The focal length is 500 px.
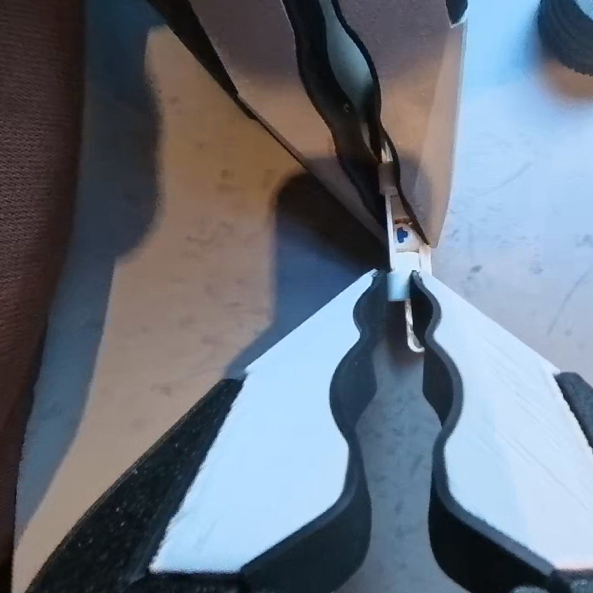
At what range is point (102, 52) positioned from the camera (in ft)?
0.63

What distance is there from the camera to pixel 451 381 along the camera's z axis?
0.305ft

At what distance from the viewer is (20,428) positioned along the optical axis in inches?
6.79

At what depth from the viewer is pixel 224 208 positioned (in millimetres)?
177

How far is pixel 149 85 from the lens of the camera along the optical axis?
188 millimetres

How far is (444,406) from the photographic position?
9.9 centimetres

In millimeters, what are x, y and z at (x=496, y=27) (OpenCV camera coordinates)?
(73, -95, 175)

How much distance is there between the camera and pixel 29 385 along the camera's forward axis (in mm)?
176

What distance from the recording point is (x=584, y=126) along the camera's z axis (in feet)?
0.54

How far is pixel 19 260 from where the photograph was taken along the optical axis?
5.75 inches

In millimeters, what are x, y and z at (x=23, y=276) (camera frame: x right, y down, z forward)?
(-67, -4, 148)
